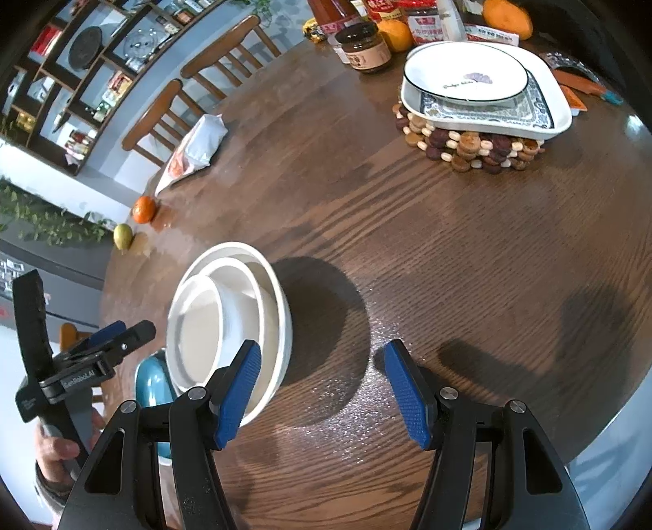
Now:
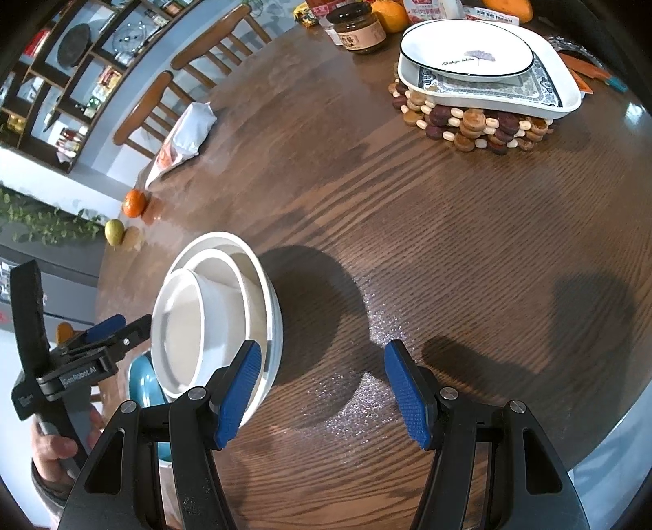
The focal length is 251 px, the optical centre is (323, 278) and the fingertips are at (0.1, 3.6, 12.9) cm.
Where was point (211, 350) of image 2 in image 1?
[227, 350]
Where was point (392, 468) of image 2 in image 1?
[390, 463]
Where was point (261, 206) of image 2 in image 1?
[271, 219]
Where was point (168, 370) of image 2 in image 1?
[183, 370]
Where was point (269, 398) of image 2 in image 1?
[276, 398]
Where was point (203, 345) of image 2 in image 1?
[221, 345]
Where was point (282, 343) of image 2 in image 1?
[291, 346]
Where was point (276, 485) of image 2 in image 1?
[280, 482]
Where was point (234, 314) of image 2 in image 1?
[248, 318]
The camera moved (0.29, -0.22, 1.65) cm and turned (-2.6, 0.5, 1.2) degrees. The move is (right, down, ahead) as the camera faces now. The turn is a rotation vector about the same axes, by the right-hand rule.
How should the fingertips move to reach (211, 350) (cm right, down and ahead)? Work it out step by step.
In image 1: (227, 350)
Lens distortion: too large to triangulate
Depth by eye ≈ 11.9 cm
Right of the camera ≈ -5.9 cm
Down from the camera ≈ 3.8 cm
From the fingertips = (right, down, depth) − fingertips = (-5.9, 3.8, 11.9) − (0.1, 3.6, 12.9) = (-6.0, 0.2, -1.0) cm
Between the fingers? no
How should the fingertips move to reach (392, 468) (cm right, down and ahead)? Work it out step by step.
In image 1: (390, 463)
Lens distortion: too large to triangulate
Depth by eye ≈ 12.4 cm
Right of the camera ≈ 4.5 cm
Down from the camera ≈ 12.3 cm
From the fingertips = (right, down, depth) − fingertips = (4.5, 12.3, 12.4) − (0.1, 3.6, 12.9) = (4.4, 8.7, -0.5) cm
Between the fingers? no
